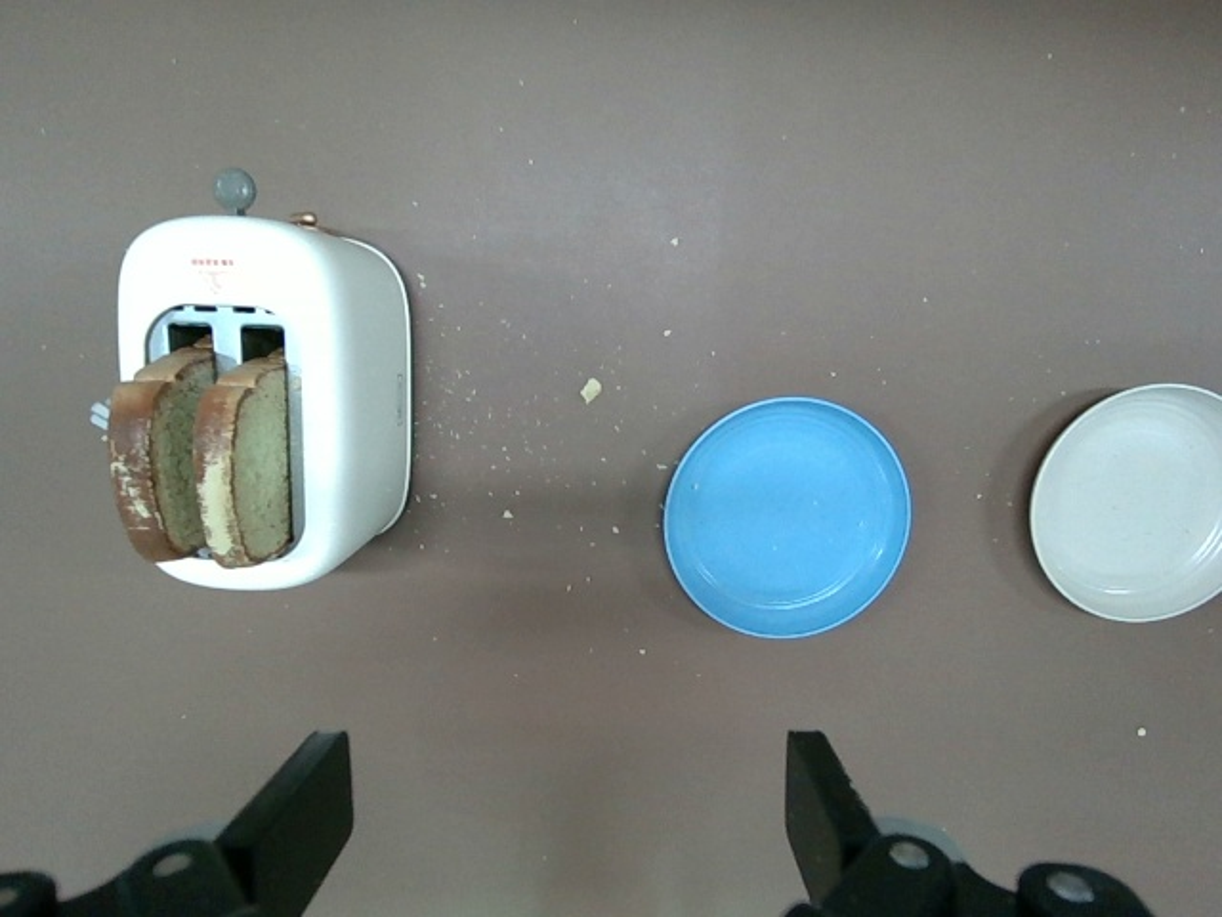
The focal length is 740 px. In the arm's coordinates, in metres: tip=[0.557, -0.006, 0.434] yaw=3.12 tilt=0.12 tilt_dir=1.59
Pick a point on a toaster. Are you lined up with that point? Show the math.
Toaster: pixel (294, 287)
Going straight down, the gripper lands at: (602, 432)
Offset right in the picture ≈ -0.169 m
Offset up in the picture ≈ 0.112 m
Picture right, in the arm's axes = (cos(yaw), sin(yaw)) = (cos(3.12), sin(3.12)) = (-1.000, 0.022)
Picture up, in the arm's axes = (-sin(yaw), cos(yaw)) = (-0.022, -1.000)
Move = offset right × picture right + offset up × picture up = -0.169 × (-1.000, 0.022) + 0.112 × (-0.022, -1.000) = (0.167, -0.116) m
Goal = tip + move = (0.557, -0.006) + (0.167, -0.116) = (0.724, -0.122) m
Distance to move = √(0.167² + (-0.116)²) = 0.203 m
Lined up (within 0.02 m)? 0.203 ≥ 0.02, so no
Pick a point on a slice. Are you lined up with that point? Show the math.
Slice: pixel (149, 430)
Going straight down, the gripper lands at: (602, 432)
Offset right in the picture ≈ -0.221 m
Offset up in the picture ≈ 0.041 m
Picture right, in the arm's axes = (cos(yaw), sin(yaw)) = (cos(3.12), sin(3.12)) = (-1.000, 0.022)
Picture up, in the arm's axes = (-sin(yaw), cos(yaw)) = (-0.022, -1.000)
Move = offset right × picture right + offset up × picture up = -0.221 × (-1.000, 0.022) + 0.041 × (-0.022, -1.000) = (0.220, -0.046) m
Goal = tip + move = (0.557, -0.006) + (0.220, -0.046) = (0.777, -0.052) m
Distance to move = √(0.220² + (-0.046)²) = 0.225 m
Lined up (within 0.02 m)? 0.225 ≥ 0.02, so no
